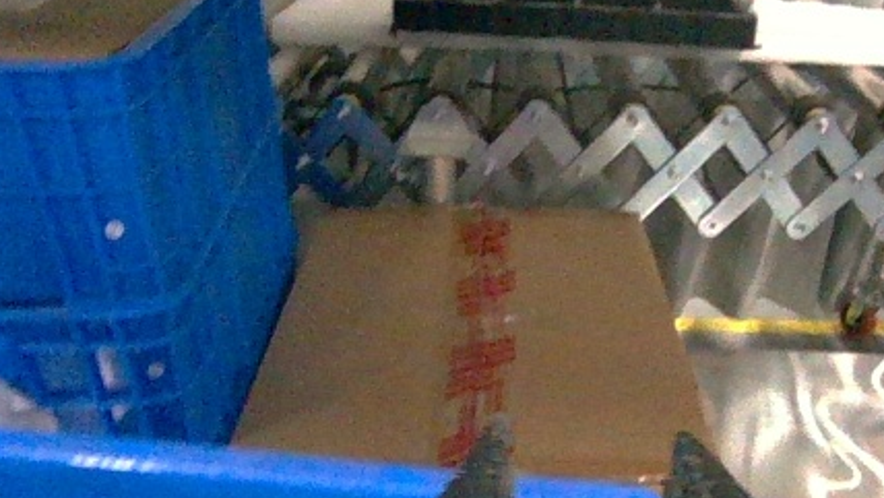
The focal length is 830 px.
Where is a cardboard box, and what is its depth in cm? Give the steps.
Location: (430, 315)
Edges: (281, 319), (684, 352)
Size in pixels = √((684 − 281)² + (352 − 319)²) = 404 px
Physical size ≈ 37.6 cm
Distance from the camera = focal length × physical size ÷ size in pixels = 830 × 37.6 ÷ 404 = 77.2 cm
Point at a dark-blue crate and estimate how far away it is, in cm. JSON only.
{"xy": [58, 104], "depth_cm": 46.9}
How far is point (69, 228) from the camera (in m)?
0.506
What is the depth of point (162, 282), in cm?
53.1
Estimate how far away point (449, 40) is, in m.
1.068
